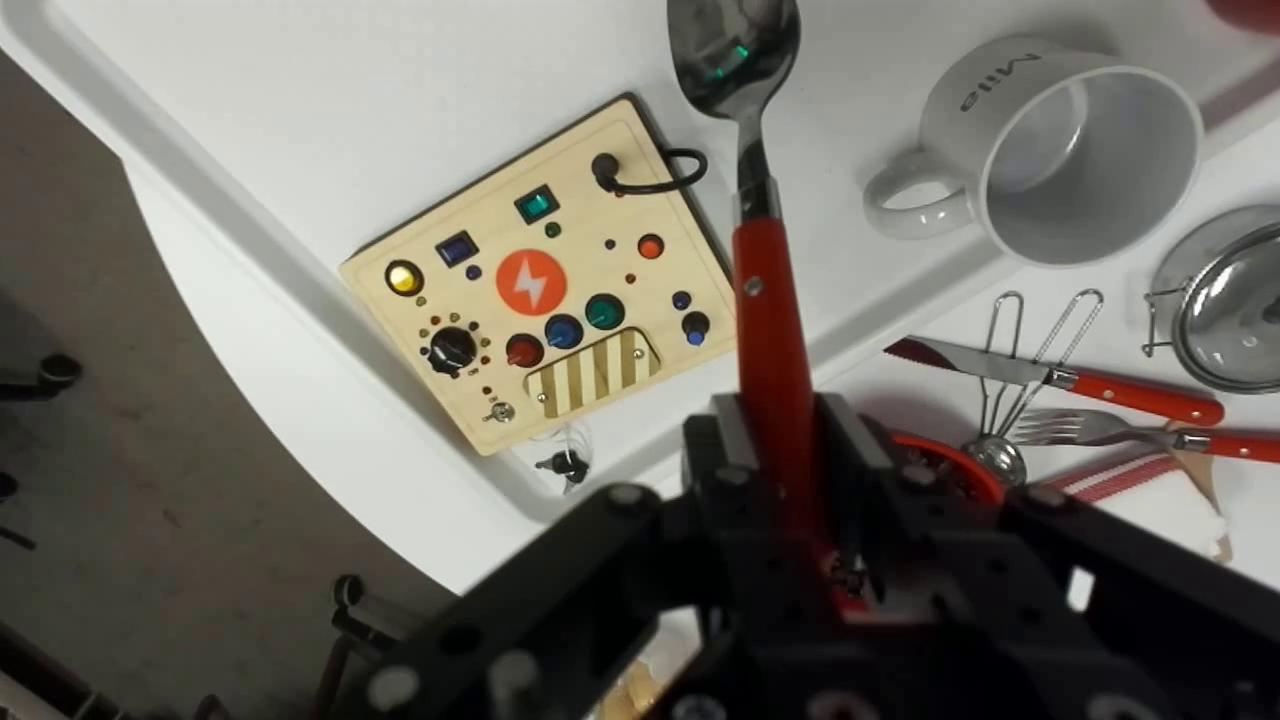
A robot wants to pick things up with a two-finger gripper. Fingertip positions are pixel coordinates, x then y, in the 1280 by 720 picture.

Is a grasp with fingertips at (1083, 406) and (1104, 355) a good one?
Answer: Yes

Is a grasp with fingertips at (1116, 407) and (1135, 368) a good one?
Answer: Yes

